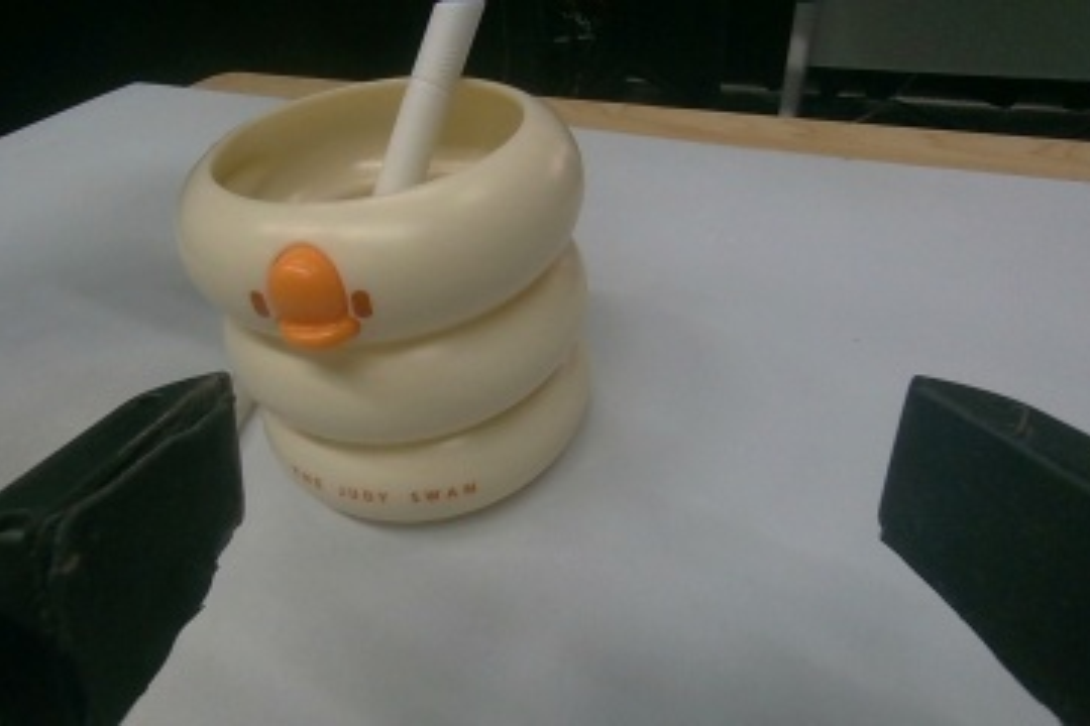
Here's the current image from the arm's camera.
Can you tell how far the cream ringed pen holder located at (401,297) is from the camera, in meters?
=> 0.134
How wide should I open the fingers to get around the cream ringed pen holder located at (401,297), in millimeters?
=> 90
